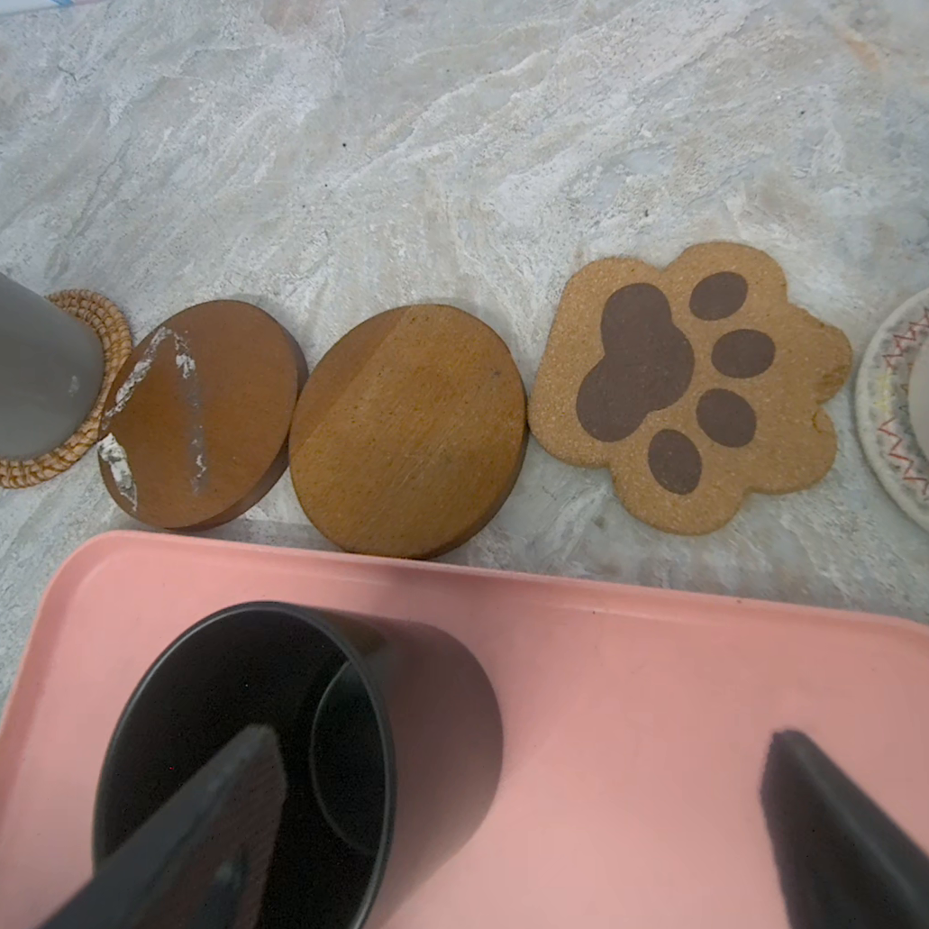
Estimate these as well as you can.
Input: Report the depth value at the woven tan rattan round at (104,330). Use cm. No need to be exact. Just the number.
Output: 33
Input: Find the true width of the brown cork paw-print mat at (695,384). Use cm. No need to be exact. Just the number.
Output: 11
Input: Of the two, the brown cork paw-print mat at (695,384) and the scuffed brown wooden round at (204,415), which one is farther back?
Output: scuffed brown wooden round
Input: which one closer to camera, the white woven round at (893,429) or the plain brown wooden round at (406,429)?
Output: white woven round
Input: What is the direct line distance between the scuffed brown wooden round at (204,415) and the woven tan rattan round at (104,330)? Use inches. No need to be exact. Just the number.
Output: 4
